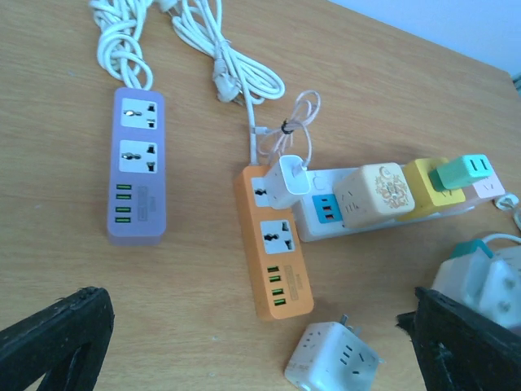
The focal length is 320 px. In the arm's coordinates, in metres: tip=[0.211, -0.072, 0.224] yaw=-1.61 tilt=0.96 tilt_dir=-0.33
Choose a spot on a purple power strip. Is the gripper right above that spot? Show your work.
Purple power strip: at (136, 215)
Where the gripper would land: (163, 331)
Error right in the image ≈ -0.041 m
Error up in the image ≈ 0.091 m
Image right, in the arm's axes = (cos(yaw), sin(yaw)) = (cos(-1.61), sin(-1.61)) = (-0.039, -0.999)
Image up, in the arm's axes = (-sin(yaw), cos(yaw)) = (0.999, -0.039)
Move = error right * image right + error up * image up = -0.041 * (-0.039, -0.999) + 0.091 * (0.999, -0.039) = (0.093, 0.037) m
New position = tip + move = (0.211, -0.072) + (0.093, 0.037) = (0.304, -0.035) m
Distance to move = sqrt(0.093^2 + 0.037^2) = 0.100 m
Lined up (within 0.02 m)? 0.100 >= 0.02, so no
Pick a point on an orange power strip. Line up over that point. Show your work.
Orange power strip: at (282, 296)
Where the gripper would land: (163, 331)
Error right in the image ≈ 0.102 m
Error up in the image ≈ 0.032 m
Image right, in the arm's axes = (cos(yaw), sin(yaw)) = (cos(-1.61), sin(-1.61)) = (-0.039, -0.999)
Image up, in the arm's axes = (-sin(yaw), cos(yaw)) = (0.999, -0.039)
Move = error right * image right + error up * image up = 0.102 * (-0.039, -0.999) + 0.032 * (0.999, -0.039) = (0.028, -0.103) m
New position = tip + move = (0.211, -0.072) + (0.028, -0.103) = (0.239, -0.175) m
Distance to move = sqrt(0.028^2 + (-0.103)^2) = 0.107 m
Lined up to begin with (within 0.02 m)? 0.107 >= 0.02, so no
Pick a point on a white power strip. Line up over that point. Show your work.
White power strip: at (317, 224)
Where the gripper would land: (163, 331)
Error right in the image ≈ 0.146 m
Error up in the image ≈ 0.112 m
Image right, in the arm's axes = (cos(yaw), sin(yaw)) = (cos(-1.61), sin(-1.61)) = (-0.039, -0.999)
Image up, in the arm's axes = (-sin(yaw), cos(yaw)) = (0.999, -0.039)
Move = error right * image right + error up * image up = 0.146 * (-0.039, -0.999) + 0.112 * (0.999, -0.039) = (0.106, -0.150) m
New position = tip + move = (0.211, -0.072) + (0.106, -0.150) = (0.317, -0.222) m
Distance to move = sqrt(0.106^2 + (-0.150)^2) = 0.184 m
Lined up to begin with (within 0.02 m)? 0.184 >= 0.02, so no
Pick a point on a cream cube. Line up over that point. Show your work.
Cream cube: at (373, 195)
Where the gripper would land: (163, 331)
Error right in the image ≈ 0.175 m
Error up in the image ≈ 0.127 m
Image right, in the arm's axes = (cos(yaw), sin(yaw)) = (cos(-1.61), sin(-1.61)) = (-0.039, -0.999)
Image up, in the arm's axes = (-sin(yaw), cos(yaw)) = (0.999, -0.039)
Move = error right * image right + error up * image up = 0.175 * (-0.039, -0.999) + 0.127 * (0.999, -0.039) = (0.120, -0.180) m
New position = tip + move = (0.211, -0.072) + (0.120, -0.180) = (0.331, -0.252) m
Distance to move = sqrt(0.120^2 + (-0.180)^2) = 0.216 m
Lined up to begin with (within 0.02 m)? 0.216 >= 0.02, so no
